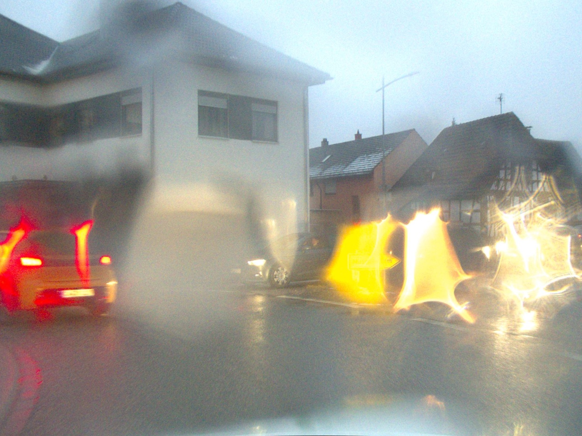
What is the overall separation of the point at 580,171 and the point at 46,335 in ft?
174

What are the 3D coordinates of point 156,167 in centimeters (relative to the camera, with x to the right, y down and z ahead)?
(-490, -175, 2166)

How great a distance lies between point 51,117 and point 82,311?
19804 mm

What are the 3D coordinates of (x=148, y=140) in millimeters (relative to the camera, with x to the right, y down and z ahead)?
(-5270, -2735, 22017)

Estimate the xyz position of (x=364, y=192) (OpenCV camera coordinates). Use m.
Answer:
(6.10, -2.02, 48.59)

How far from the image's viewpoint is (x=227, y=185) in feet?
76.7

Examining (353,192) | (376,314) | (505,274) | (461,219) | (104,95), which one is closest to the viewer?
(376,314)

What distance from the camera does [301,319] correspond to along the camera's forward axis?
9596mm

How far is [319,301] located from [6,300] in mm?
6037

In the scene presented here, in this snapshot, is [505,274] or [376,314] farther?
[505,274]

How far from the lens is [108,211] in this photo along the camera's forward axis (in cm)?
2083

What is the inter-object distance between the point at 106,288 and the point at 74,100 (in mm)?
17752

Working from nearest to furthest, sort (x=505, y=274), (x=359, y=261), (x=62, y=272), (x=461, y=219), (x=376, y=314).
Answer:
(x=62, y=272) → (x=376, y=314) → (x=359, y=261) → (x=505, y=274) → (x=461, y=219)

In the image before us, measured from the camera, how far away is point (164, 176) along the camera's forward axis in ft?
71.2

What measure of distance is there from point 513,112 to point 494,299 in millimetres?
29822

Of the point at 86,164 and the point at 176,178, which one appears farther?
the point at 86,164

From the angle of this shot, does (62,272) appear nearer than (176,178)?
Yes

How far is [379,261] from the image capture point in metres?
13.1

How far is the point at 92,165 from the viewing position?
24.3 m

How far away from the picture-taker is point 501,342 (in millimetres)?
7830

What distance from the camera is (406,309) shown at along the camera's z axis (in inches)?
429

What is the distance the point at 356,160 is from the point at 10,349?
46.1 m

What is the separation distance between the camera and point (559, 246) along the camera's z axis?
18.7m
